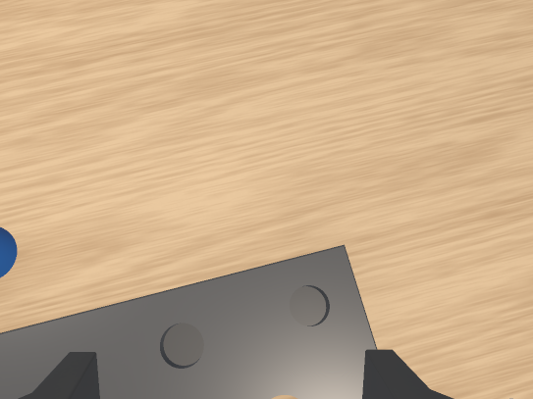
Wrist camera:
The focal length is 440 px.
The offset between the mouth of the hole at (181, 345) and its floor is 0.9 cm.
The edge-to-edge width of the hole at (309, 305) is 1.3 cm.
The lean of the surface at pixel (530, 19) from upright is 90°.
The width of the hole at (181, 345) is 1.4 cm.
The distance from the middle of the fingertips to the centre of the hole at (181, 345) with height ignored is 1.8 cm.
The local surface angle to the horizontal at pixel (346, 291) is 0°.
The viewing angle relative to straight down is 16°.
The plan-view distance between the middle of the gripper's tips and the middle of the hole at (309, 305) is 3.3 cm.
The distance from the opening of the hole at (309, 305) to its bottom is 0.5 cm.
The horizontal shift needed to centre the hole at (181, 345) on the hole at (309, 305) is 4.1 cm.
